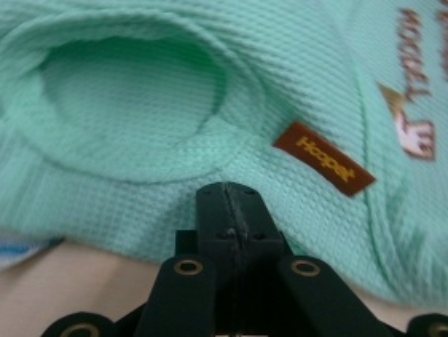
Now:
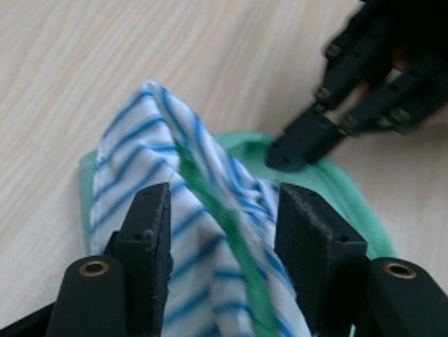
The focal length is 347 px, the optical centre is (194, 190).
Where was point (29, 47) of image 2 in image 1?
out of view
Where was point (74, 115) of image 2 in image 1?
out of view
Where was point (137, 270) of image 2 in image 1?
on the gripper
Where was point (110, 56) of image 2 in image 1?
out of view
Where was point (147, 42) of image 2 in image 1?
out of view
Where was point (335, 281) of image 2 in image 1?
on the gripper
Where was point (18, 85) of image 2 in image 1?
out of view
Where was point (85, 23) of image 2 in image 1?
out of view
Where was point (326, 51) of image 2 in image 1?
out of view
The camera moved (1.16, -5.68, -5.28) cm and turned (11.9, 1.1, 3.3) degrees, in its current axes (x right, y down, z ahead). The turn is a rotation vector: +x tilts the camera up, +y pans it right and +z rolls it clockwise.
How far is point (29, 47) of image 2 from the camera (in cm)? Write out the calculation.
In image 1: out of view, so can't triangulate
Depth by eye ≈ 25.3 cm
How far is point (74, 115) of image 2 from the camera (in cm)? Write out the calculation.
In image 1: out of view, so can't triangulate
Depth by eye ≈ 22.9 cm
